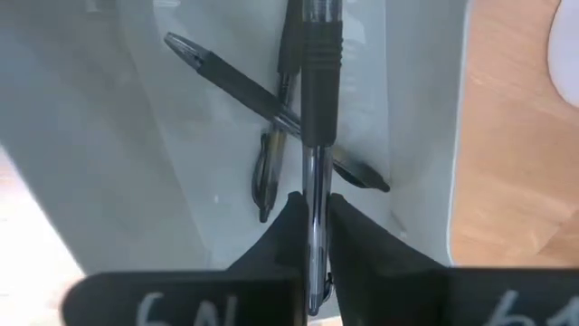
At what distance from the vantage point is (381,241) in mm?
71

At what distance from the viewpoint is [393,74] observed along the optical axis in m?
0.153

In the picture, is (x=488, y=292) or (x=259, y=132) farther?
(x=259, y=132)

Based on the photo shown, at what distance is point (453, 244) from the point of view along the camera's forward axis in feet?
0.715

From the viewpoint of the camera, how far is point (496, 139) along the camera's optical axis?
0.598 ft

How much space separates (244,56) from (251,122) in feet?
0.113

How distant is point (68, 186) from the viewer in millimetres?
90

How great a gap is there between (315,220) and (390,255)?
3.6 cm

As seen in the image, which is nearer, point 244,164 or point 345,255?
point 345,255

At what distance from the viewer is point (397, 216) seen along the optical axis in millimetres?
190

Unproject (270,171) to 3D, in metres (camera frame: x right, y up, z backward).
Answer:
(-0.010, -0.005, -0.172)

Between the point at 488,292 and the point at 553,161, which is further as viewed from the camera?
the point at 553,161

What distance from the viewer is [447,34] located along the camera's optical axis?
0.373 feet

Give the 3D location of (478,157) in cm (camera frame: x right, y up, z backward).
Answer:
(12.0, 0.3, -18.6)

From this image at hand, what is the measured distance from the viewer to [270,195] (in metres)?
0.179

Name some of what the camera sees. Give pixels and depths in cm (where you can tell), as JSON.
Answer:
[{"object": "clear barrel", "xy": [313, 185]}, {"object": "black grip sleeve", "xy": [322, 54], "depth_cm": 8.3}]

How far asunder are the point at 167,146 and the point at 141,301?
0.141 metres

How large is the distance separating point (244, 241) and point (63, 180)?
12.4 centimetres
